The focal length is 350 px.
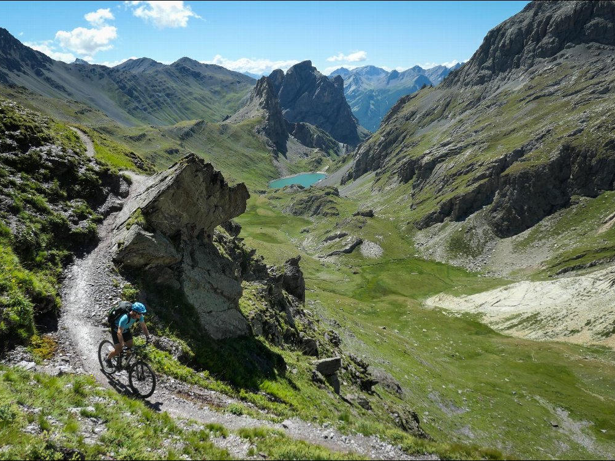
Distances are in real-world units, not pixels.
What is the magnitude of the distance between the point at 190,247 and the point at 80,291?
9016 millimetres

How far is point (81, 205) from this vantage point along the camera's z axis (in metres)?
26.6

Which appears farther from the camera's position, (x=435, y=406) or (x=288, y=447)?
(x=435, y=406)

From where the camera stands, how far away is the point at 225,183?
32.8m

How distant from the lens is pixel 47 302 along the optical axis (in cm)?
1737

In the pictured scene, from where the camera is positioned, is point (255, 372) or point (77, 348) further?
point (255, 372)

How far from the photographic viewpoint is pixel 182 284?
24.3m

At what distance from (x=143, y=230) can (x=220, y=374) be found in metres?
11.1

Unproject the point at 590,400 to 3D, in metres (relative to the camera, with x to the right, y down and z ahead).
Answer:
(45.62, 27.45, 57.50)

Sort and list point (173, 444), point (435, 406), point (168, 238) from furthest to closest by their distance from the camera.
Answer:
1. point (435, 406)
2. point (168, 238)
3. point (173, 444)

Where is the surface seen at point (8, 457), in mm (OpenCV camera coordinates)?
(-8068, 6119, 9161)

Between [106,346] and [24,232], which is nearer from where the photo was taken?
[106,346]

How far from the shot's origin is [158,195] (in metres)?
25.9

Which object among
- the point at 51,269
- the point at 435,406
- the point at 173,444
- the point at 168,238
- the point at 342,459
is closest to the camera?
the point at 173,444

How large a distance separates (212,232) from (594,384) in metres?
71.2

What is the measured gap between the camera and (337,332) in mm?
56994

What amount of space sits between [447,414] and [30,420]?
1902 inches

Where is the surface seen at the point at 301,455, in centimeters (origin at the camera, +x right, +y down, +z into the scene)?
(-25, 909, 1405)

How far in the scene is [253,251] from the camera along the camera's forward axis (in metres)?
49.8

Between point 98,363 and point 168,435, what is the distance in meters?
5.57

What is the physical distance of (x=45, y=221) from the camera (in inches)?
881

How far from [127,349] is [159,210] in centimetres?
1265

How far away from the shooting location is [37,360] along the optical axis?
14.4 m
